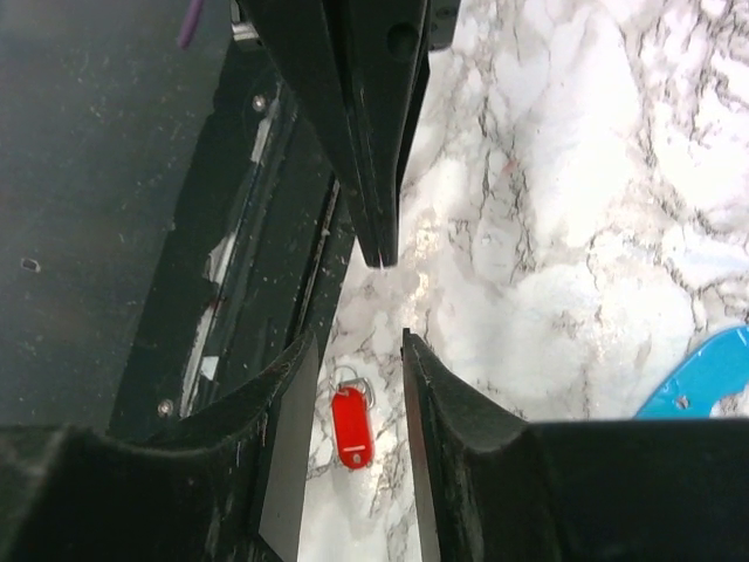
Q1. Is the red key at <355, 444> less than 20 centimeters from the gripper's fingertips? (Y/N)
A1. Y

